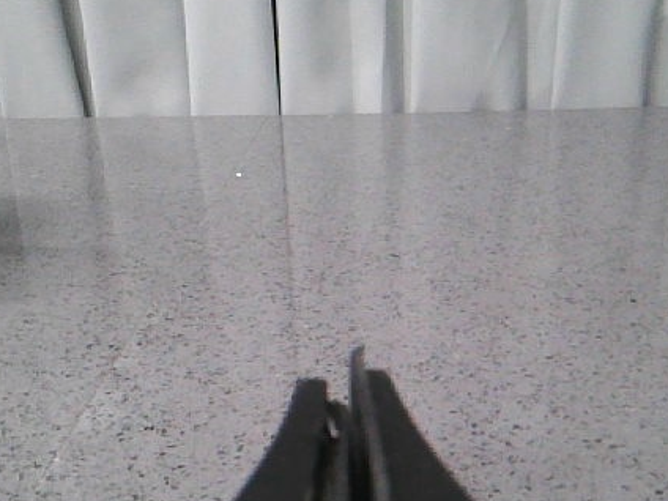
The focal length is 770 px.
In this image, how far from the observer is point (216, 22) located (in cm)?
74.8

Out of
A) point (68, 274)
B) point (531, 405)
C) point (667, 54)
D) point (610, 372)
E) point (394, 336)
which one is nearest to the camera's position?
point (531, 405)

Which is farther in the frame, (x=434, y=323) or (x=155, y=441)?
(x=434, y=323)

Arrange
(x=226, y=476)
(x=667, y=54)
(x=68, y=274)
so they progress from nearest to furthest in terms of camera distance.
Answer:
(x=226, y=476), (x=68, y=274), (x=667, y=54)

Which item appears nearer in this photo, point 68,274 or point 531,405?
point 531,405

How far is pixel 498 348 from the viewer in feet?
1.121

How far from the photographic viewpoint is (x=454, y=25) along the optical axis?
73.5 cm

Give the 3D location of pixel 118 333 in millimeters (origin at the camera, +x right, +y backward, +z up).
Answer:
(-101, -366, -39)

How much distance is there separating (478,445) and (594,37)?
0.562 meters

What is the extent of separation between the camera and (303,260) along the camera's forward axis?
0.438 m

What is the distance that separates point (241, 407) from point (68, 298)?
144 millimetres

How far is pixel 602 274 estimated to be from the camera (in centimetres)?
40.9

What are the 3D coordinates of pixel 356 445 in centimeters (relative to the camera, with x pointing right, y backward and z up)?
(0.3, -9.4, -2.3)

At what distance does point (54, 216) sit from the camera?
20.49 inches

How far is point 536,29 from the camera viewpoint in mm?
736

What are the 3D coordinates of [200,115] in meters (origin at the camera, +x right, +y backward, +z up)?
(-0.136, -0.789, 0.138)

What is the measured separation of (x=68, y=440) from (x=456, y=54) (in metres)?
0.568

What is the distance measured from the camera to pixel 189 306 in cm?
39.0

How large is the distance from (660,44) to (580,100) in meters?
0.087

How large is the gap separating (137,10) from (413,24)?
0.269 meters

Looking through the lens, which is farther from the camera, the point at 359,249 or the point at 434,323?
the point at 359,249

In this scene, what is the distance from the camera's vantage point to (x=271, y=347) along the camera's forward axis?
350 millimetres

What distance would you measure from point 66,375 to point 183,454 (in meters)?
0.082
